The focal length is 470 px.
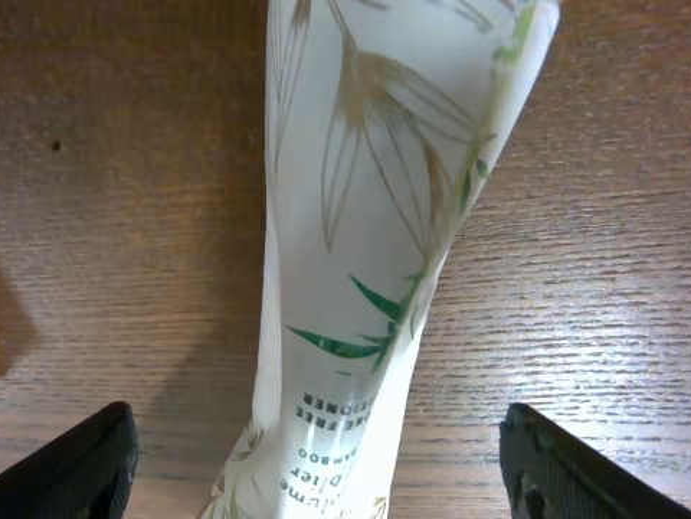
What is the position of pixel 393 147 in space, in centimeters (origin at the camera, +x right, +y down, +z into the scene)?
(0.7, -1.7, 7.3)

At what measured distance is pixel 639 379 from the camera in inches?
5.45

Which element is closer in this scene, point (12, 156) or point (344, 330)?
point (344, 330)

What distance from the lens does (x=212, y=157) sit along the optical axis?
121 mm

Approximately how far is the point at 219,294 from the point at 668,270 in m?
0.121

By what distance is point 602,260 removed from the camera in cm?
12.6

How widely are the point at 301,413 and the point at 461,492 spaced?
95 mm

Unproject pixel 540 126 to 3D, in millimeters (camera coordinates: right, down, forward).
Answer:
(46, -32, 115)

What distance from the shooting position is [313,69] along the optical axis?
0.072 m

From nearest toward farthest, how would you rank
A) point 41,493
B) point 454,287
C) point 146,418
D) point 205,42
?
point 41,493, point 205,42, point 454,287, point 146,418

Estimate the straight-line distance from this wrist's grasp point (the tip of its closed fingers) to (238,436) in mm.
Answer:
72

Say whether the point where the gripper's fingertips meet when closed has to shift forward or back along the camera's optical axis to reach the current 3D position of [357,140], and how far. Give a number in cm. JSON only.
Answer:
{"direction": "back", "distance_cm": 2.2}

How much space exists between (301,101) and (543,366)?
4.20 inches

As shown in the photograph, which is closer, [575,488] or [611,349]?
[575,488]

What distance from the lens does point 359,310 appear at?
0.081 meters

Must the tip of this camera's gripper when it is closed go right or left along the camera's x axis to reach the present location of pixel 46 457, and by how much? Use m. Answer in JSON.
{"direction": "left", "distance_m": 0.038}

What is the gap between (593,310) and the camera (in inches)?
5.17

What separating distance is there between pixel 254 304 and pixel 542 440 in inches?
3.30

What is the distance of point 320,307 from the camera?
0.268 ft

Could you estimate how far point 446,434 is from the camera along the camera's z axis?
0.492ft

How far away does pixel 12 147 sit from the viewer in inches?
4.85

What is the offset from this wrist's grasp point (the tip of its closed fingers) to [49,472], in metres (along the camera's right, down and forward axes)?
(-0.036, -0.004, -0.031)

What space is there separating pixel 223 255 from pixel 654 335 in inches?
4.76

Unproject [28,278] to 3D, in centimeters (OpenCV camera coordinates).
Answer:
(-9.9, 0.6, 13.8)

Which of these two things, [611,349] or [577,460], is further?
[611,349]

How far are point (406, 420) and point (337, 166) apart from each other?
10.1cm

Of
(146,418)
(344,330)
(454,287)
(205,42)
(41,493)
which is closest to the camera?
(41,493)
